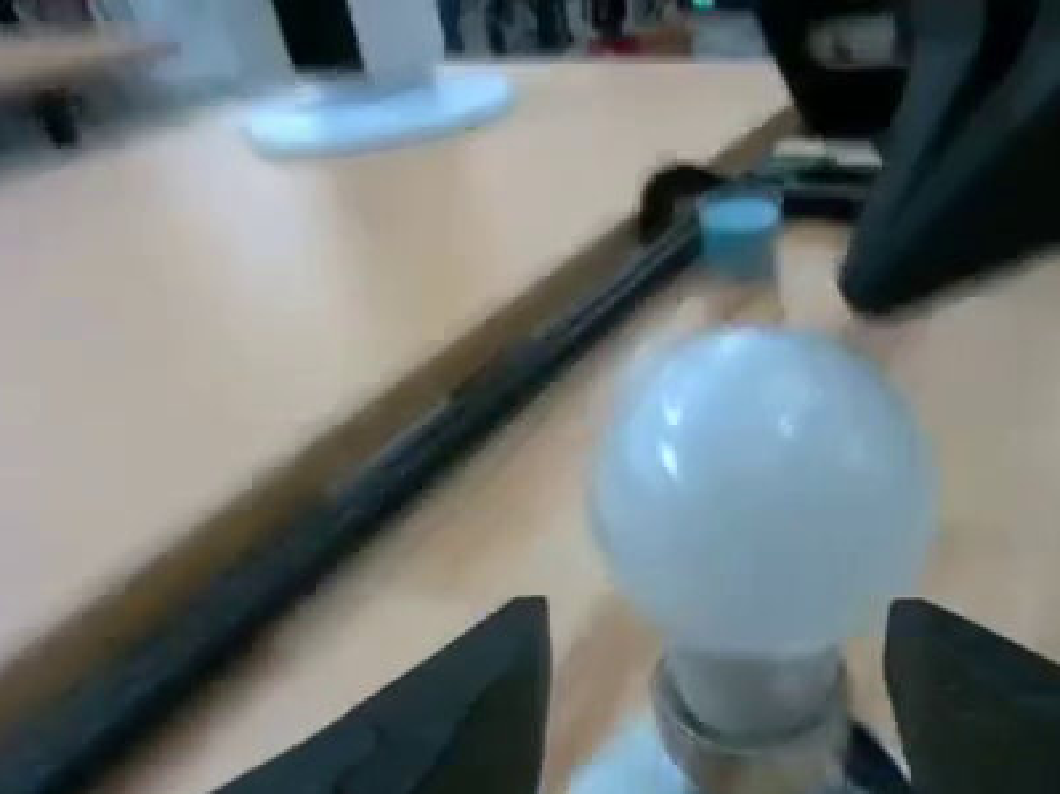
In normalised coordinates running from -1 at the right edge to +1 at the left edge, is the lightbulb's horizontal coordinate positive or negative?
Negative
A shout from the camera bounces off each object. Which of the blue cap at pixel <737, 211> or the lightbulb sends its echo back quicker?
The lightbulb
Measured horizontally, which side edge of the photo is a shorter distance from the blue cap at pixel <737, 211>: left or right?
Right
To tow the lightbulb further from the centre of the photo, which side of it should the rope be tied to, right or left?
Right
